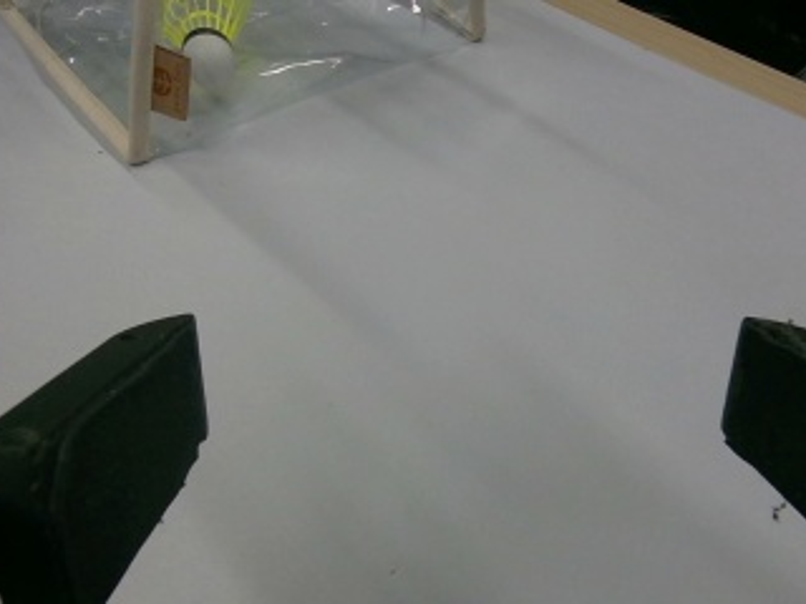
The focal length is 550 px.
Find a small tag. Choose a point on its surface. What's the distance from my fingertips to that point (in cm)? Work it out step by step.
Where the fingertips would meet: at (460, 333), depth ≈ 11.2 cm
Small tag: at (172, 81), depth ≈ 26.1 cm
Ahead = object depth - fingertip depth = 26.1 - 11.2 = 14.9 cm
Right of the fingertips ≈ -12.6 cm
Down from the fingertips ≈ -11.2 cm
Total distance = √(ahead² + right² + down²) = √(14.9² + (-12.6)² + (-11.2)²) = 22.5 cm
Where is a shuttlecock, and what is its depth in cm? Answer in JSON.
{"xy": [192, 31], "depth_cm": 29.0}
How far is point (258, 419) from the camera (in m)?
0.200
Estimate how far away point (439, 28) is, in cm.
38.4
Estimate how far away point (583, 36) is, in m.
0.391
